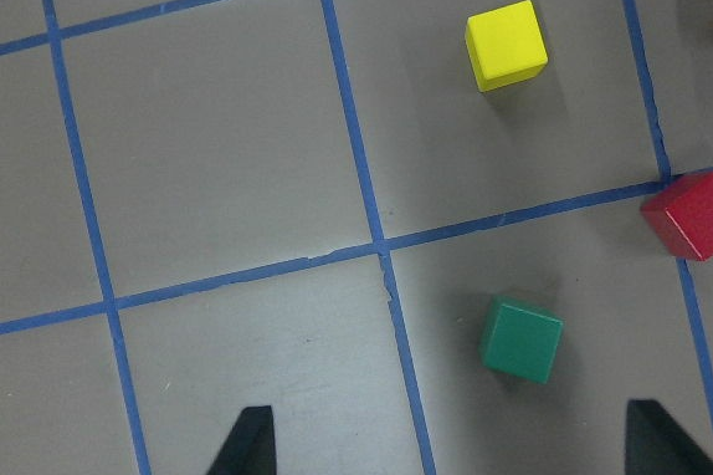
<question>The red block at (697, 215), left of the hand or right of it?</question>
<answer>right</answer>
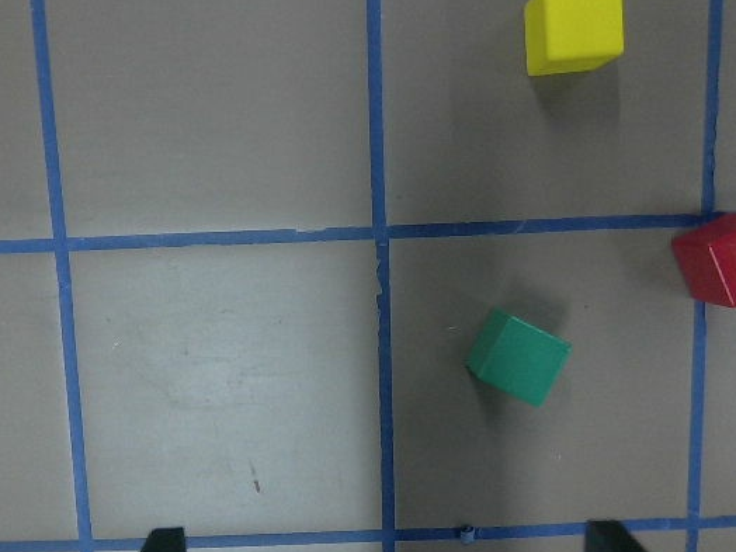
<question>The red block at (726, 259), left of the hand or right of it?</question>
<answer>right</answer>
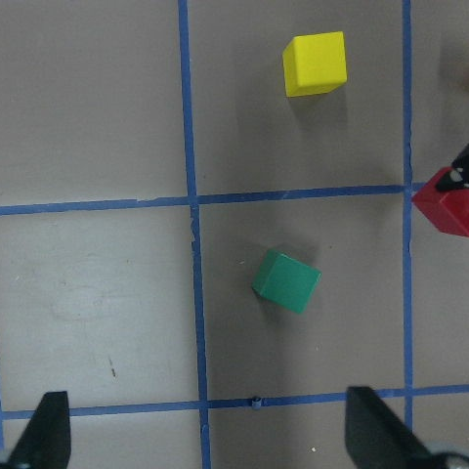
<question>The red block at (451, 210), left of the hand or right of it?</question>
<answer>right</answer>
